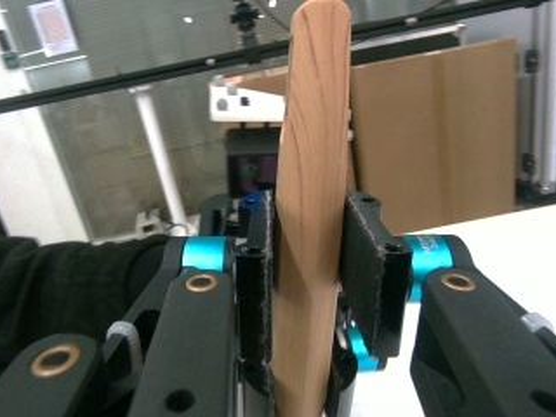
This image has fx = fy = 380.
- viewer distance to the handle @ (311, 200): 0.09 m
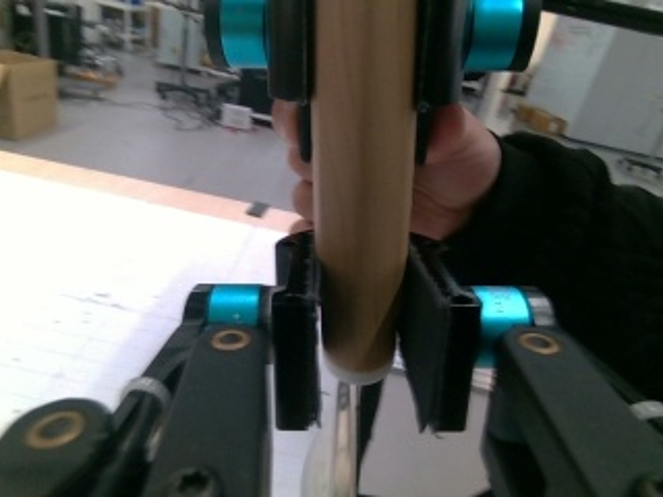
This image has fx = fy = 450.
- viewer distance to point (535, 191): 0.23 m
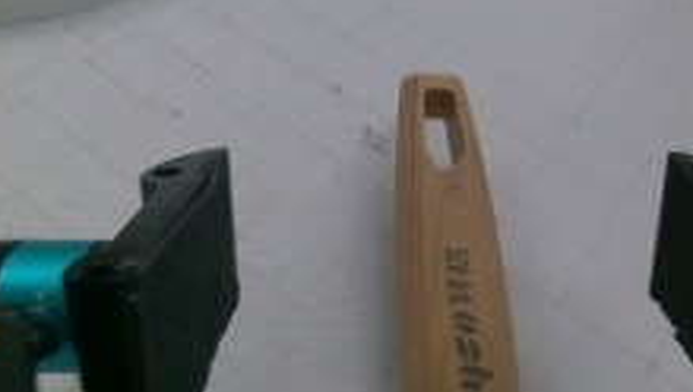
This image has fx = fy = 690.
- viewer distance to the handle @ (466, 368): 0.13 m
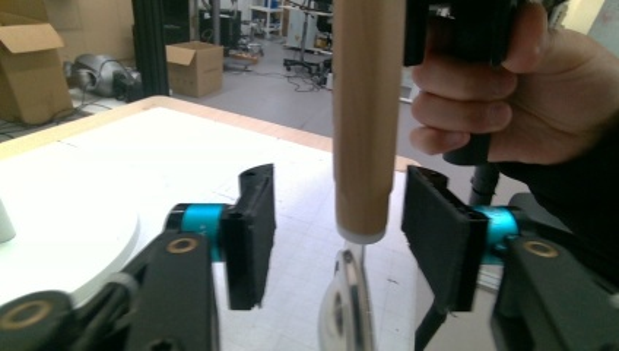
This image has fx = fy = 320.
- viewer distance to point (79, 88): 2.12 m
